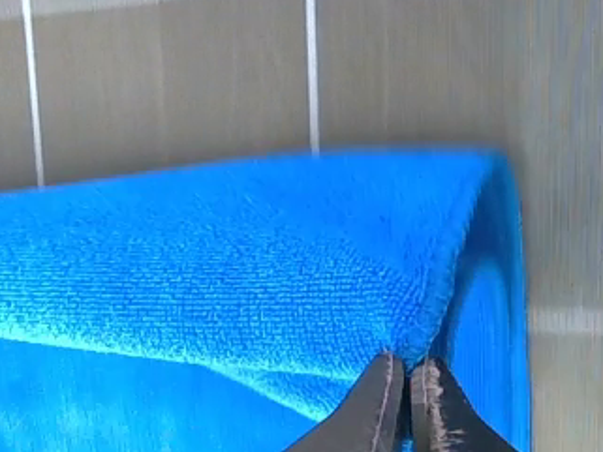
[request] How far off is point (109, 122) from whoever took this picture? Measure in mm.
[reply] 272 millimetres or so.
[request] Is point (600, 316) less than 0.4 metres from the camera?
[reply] yes
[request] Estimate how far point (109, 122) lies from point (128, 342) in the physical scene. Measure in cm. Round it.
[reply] I'd say 12 centimetres.
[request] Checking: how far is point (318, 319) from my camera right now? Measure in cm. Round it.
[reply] Around 15 centimetres.
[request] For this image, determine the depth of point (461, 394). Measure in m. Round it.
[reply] It's 0.12 metres away.
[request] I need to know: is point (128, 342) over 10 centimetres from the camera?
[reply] yes
